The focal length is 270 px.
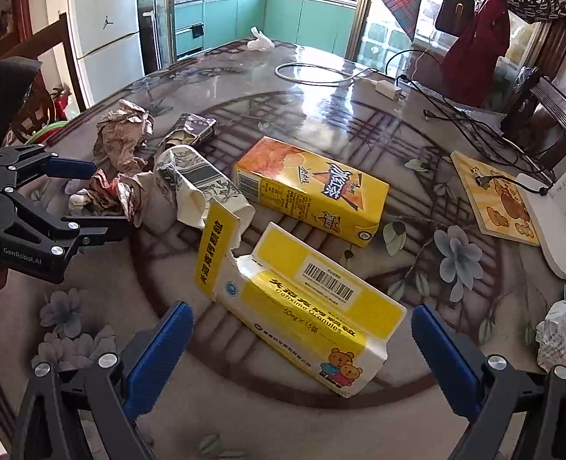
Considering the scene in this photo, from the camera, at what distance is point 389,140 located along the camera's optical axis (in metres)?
0.345

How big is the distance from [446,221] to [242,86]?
0.370 meters

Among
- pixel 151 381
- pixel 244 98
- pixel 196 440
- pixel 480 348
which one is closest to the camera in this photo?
pixel 151 381

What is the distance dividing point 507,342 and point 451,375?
21.2 centimetres

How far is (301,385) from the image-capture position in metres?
0.165

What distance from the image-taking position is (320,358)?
151 millimetres

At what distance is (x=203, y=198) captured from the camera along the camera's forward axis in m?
0.193

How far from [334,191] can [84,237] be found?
0.622 feet

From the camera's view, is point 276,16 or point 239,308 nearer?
point 239,308

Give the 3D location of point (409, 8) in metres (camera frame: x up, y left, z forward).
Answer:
(0.785, -0.426, 0.632)

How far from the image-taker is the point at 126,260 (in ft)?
0.685

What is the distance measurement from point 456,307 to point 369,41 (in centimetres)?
110.3

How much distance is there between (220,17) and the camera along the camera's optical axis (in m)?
1.791

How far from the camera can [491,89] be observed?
693 mm

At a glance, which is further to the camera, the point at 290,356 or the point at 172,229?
the point at 172,229

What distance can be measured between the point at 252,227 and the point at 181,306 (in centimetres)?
14.0

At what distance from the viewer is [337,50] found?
215.4cm

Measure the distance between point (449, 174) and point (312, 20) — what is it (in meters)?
2.582

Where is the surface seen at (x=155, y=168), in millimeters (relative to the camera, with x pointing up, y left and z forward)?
(53, 112, 213)

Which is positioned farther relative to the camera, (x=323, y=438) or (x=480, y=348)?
(x=480, y=348)

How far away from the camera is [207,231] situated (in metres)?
0.176

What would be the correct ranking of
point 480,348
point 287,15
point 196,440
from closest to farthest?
point 196,440 → point 480,348 → point 287,15

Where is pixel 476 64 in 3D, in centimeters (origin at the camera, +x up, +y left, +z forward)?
(57.2, -64.7, 61.7)
